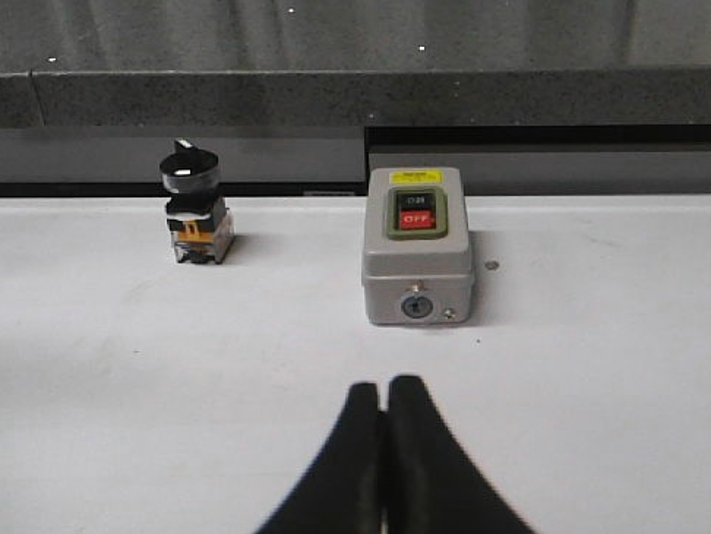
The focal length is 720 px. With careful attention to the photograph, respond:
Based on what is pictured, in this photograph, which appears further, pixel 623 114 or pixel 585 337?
pixel 623 114

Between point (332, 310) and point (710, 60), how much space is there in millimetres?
286

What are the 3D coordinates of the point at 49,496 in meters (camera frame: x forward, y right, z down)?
(0.314, -0.128, 0.096)

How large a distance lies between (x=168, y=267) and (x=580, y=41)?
1.035 ft

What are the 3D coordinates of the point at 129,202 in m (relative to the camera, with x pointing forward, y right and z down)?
(0.528, -0.163, -0.047)

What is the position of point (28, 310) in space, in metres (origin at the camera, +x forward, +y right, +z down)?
(0.427, -0.188, 0.025)

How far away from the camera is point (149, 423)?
0.346 metres

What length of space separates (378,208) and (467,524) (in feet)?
1.103

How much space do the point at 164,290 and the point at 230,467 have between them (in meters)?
0.148

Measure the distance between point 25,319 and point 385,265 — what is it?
21.0cm

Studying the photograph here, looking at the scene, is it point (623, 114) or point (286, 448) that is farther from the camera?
point (623, 114)

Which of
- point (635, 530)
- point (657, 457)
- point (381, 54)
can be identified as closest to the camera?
point (635, 530)

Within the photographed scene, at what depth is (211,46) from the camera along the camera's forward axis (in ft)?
1.706

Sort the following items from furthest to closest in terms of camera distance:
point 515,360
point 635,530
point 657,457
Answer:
point 515,360 → point 657,457 → point 635,530

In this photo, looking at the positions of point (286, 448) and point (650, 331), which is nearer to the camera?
point (286, 448)

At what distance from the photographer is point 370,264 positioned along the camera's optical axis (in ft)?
1.213

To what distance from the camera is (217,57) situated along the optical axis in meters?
0.497

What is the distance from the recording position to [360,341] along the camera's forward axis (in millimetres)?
385

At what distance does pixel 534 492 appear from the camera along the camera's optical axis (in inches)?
11.75

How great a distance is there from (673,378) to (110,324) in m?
0.298

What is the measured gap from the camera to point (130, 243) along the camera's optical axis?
0.482m

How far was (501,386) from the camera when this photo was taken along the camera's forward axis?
349mm

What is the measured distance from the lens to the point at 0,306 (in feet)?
1.419
